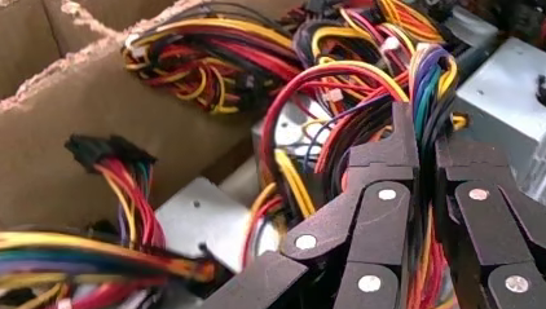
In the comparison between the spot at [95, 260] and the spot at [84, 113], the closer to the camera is the spot at [95, 260].
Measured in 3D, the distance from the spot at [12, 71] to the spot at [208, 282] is 20.5 centimetres.
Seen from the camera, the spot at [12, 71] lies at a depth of 38.2 centimetres.
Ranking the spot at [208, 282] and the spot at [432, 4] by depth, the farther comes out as the spot at [432, 4].
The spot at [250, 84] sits 33.7 centimetres from the camera.
